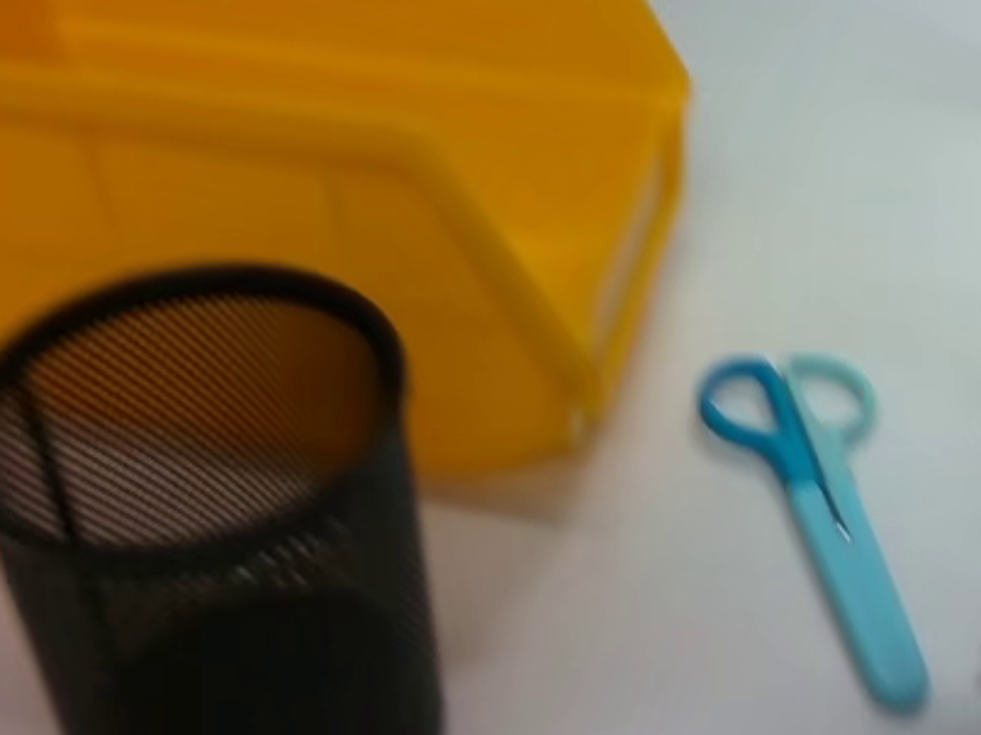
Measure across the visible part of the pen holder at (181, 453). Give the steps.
Physical size ≈ 7.4 cm
Edge pixels: (13, 592), (419, 546)
Apparent size = √((419 - 13)² + (592 - 546)²) = 409 px
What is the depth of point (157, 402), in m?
0.323
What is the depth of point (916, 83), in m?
0.604
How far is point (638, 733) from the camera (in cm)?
34.7
